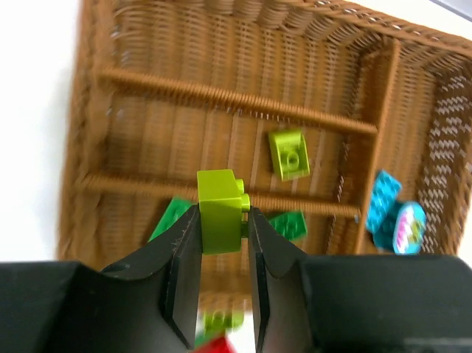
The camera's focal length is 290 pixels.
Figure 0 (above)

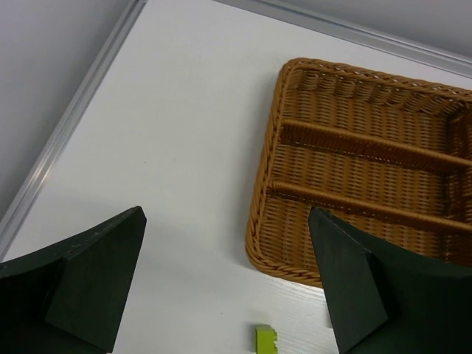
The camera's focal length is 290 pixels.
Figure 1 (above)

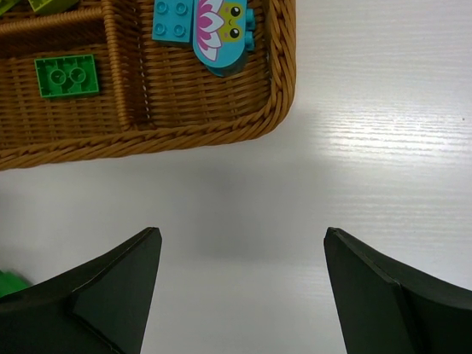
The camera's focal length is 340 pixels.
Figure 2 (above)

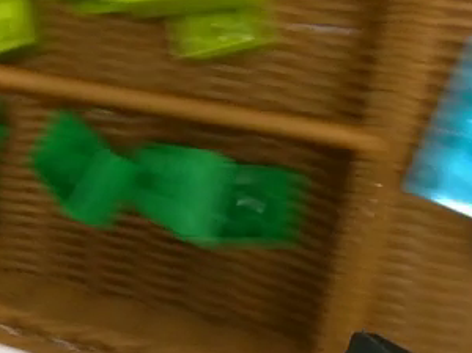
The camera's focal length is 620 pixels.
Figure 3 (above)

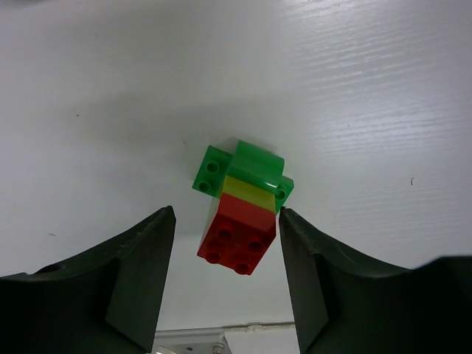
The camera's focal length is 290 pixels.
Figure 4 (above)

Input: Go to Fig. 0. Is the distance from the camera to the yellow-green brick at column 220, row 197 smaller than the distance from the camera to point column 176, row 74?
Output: Yes
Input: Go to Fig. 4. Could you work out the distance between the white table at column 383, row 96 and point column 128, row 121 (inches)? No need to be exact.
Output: 6 inches
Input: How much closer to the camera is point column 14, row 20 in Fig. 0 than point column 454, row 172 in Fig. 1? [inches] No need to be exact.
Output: 5 inches
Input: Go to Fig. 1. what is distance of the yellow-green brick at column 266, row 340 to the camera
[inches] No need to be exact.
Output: 13 inches
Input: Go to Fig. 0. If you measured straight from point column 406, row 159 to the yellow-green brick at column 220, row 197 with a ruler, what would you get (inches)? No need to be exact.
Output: 12 inches
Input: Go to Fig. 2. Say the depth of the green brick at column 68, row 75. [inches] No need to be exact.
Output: 12 inches
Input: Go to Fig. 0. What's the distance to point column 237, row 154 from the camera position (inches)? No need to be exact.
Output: 12 inches
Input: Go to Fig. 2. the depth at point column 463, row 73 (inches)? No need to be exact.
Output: 10 inches
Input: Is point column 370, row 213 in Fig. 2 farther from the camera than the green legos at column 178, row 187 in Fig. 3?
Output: Yes
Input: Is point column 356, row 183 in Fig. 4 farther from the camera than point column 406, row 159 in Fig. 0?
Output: No
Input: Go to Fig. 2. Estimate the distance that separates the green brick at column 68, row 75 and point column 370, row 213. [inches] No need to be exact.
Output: 11 inches
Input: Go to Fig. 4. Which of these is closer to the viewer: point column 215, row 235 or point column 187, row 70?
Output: Point column 215, row 235
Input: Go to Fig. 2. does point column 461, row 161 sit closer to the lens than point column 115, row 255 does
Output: No
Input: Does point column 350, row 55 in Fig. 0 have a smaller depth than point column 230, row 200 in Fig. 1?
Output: Yes
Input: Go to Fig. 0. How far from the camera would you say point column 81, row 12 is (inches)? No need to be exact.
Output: 8 inches
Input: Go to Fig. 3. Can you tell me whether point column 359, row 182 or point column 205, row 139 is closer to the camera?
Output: Point column 359, row 182
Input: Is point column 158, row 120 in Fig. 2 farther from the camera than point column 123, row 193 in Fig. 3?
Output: Yes
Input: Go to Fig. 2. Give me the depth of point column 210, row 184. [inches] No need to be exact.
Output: 12 inches
